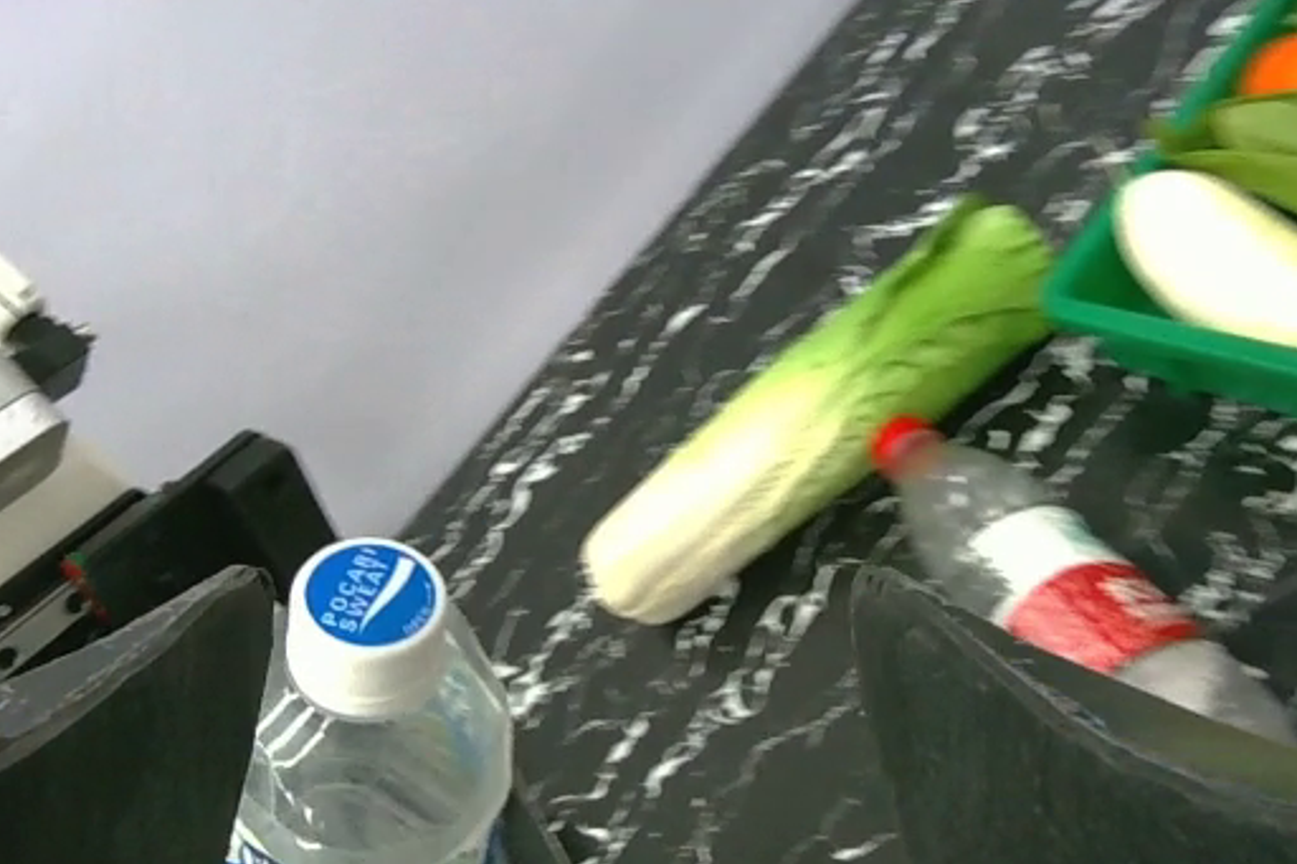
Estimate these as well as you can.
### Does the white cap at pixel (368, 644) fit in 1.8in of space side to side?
Yes

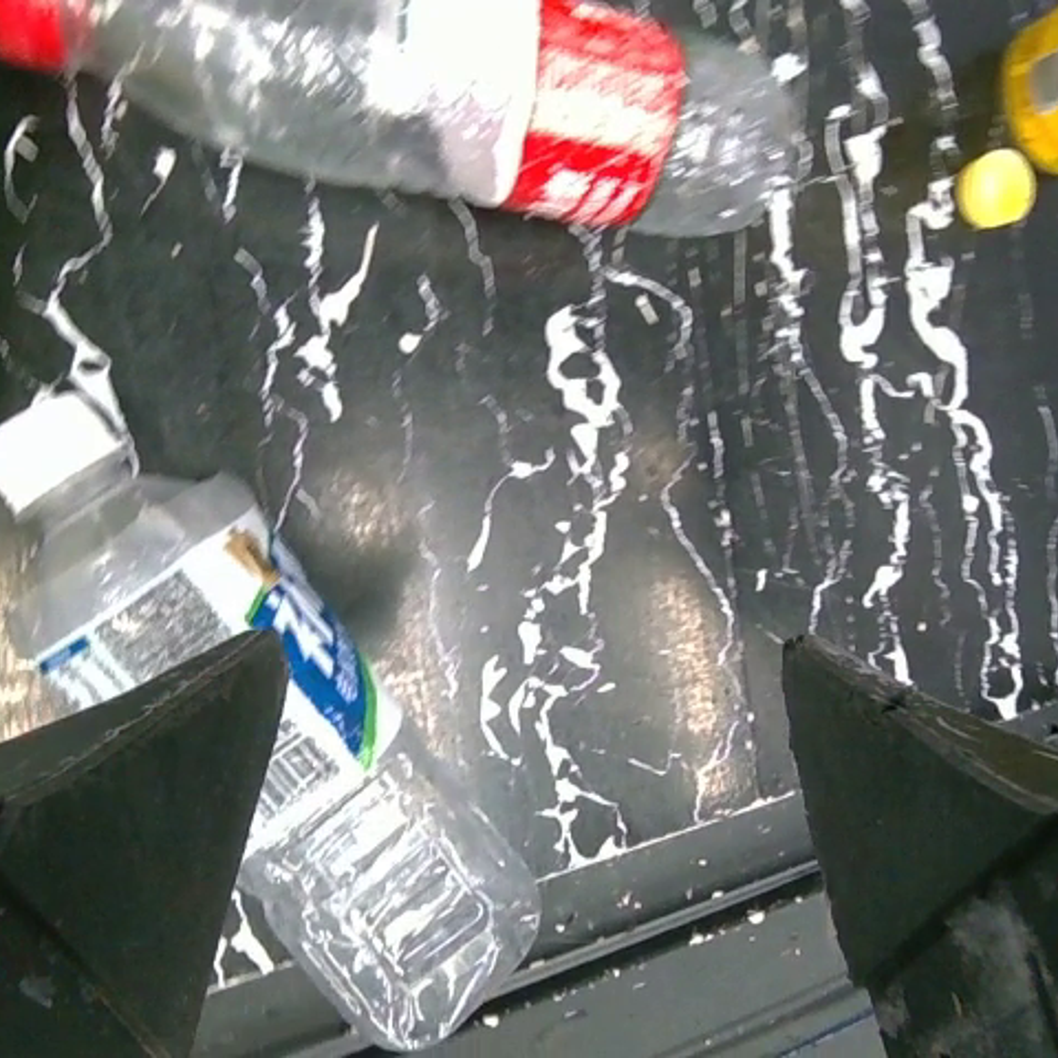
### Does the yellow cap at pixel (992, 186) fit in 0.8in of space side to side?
No

